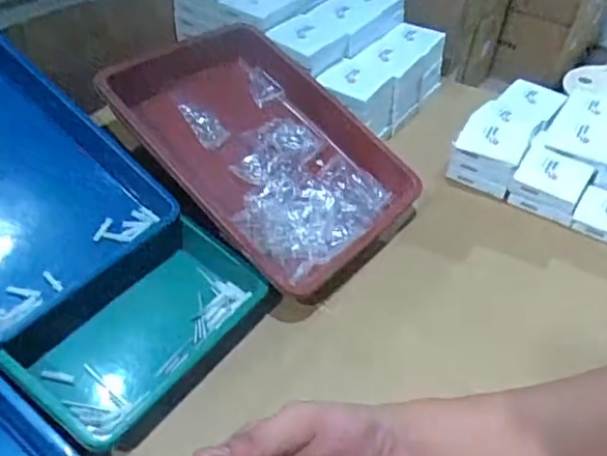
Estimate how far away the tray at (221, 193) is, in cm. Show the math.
Opposite edges: (153, 51), (365, 263)
Real span ≈ 37.5 cm
Span in the image = √((365 − 153)² + (263 − 51)²) = 300 px
Focal length ≈ 580 px
Distance from the camera = focal length × real span / span in the image = 580 × 37.5 / 300 = 72.5 cm
